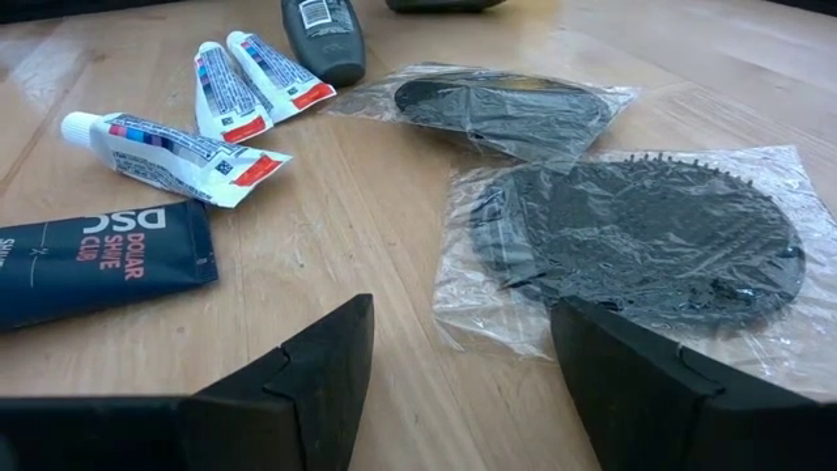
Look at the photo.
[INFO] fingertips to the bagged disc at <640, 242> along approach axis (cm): 2.6
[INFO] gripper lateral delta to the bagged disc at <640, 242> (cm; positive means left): -5.8
